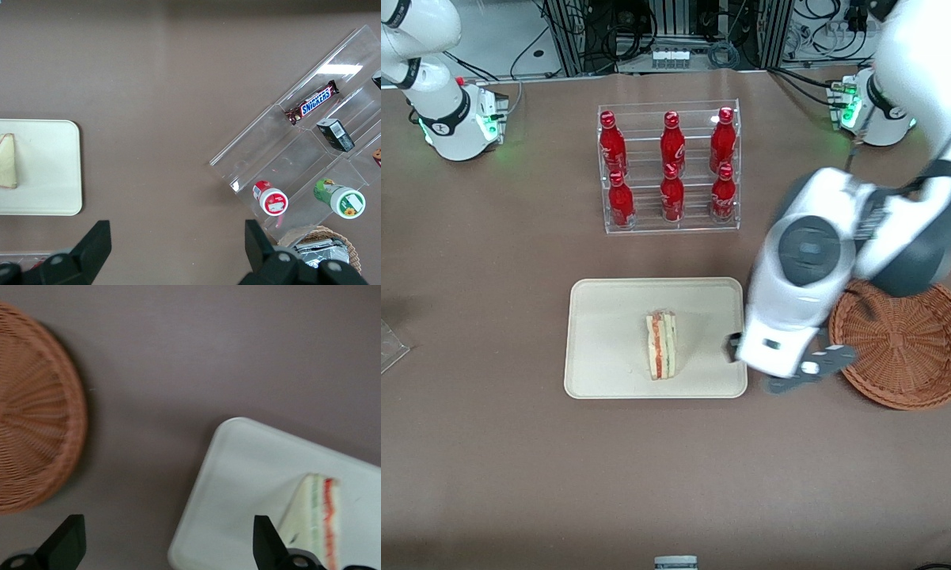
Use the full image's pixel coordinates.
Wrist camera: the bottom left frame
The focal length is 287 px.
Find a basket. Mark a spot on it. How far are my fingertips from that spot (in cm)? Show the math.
Where the fingertips would meet: pixel (171, 518), depth ≈ 16.3 cm
Basket: pixel (6, 409), depth ≈ 41.3 cm
Forward = object depth - fingertip depth = 41.3 - 16.3 = 25.0 cm
Right of the fingertips ≈ -25.8 cm
Down from the fingertips ≈ -7.8 cm
Distance = sqrt(forward^2 + right^2 + down^2) = sqrt(25.0^2 + (-25.8)^2 + (-7.8)^2) = 36.8 cm
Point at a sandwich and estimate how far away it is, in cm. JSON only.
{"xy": [315, 515], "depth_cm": 38.4}
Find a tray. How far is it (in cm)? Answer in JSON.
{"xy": [250, 482], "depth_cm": 43.3}
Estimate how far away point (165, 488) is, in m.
0.441
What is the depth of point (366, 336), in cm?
39.0
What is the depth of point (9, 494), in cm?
41.2
